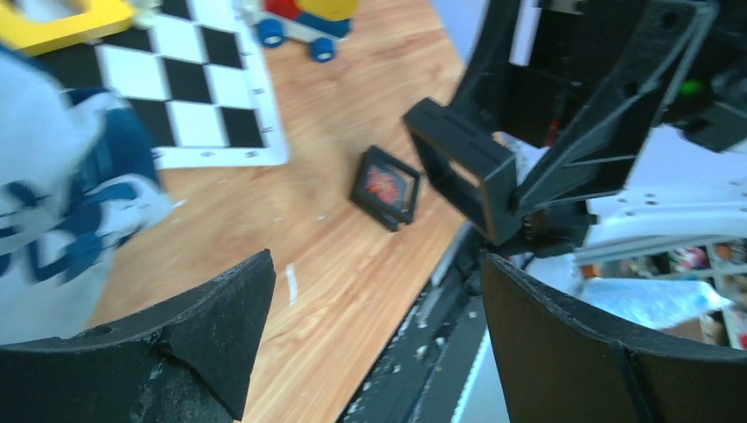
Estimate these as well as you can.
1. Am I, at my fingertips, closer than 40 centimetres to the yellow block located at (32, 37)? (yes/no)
Yes
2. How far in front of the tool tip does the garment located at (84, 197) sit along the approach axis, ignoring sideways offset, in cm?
4 centimetres
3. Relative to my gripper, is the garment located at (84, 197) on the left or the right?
Left
